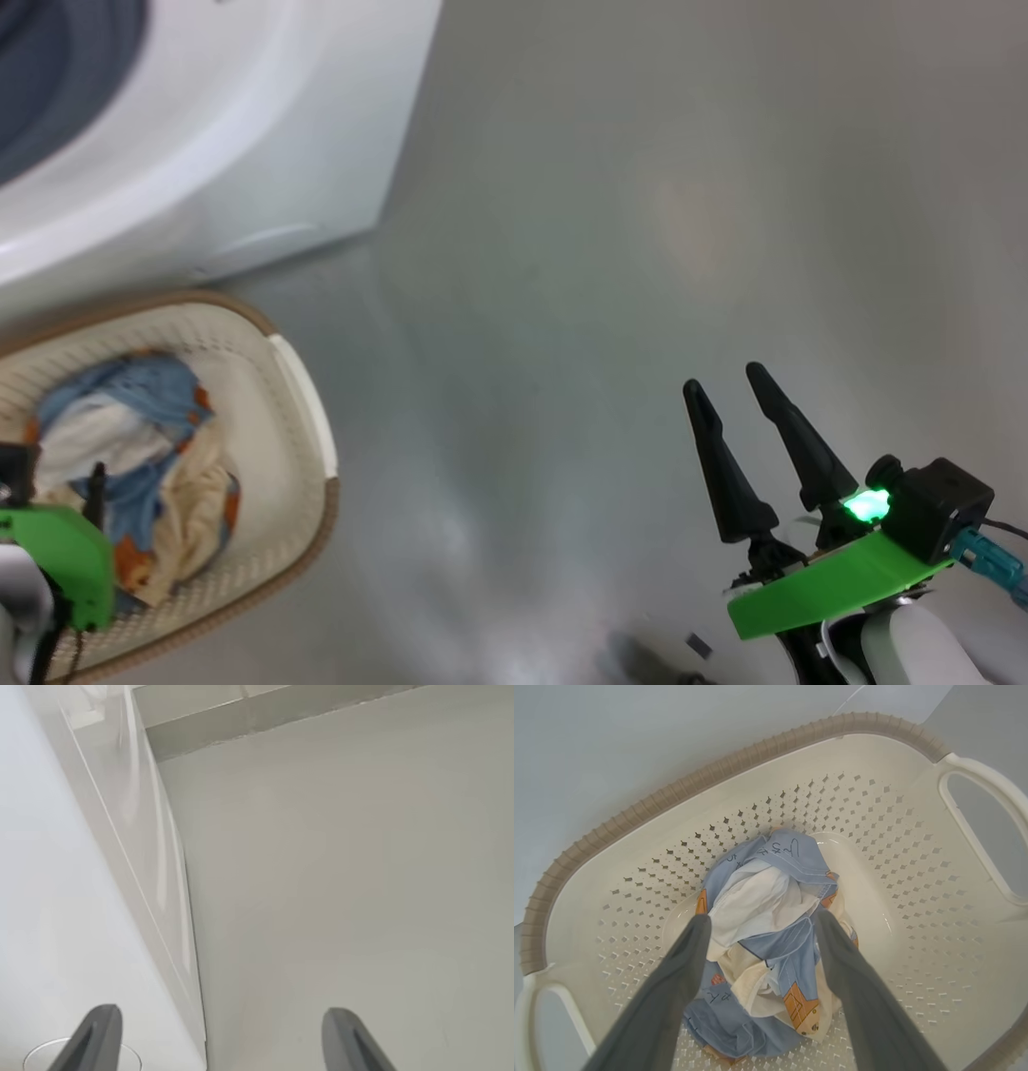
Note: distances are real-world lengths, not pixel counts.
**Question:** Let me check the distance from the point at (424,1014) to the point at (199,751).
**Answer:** 69.2 centimetres

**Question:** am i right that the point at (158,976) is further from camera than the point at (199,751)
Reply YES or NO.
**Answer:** NO

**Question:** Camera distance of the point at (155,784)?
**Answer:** 60.5 centimetres

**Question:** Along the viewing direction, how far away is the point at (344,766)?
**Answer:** 85.9 centimetres

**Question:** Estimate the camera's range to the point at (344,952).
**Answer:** 57.1 centimetres

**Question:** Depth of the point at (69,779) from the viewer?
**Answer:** 27.2 centimetres

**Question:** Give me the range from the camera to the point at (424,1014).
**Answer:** 49.4 centimetres

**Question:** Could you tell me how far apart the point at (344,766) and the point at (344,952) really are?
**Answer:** 38.6 centimetres

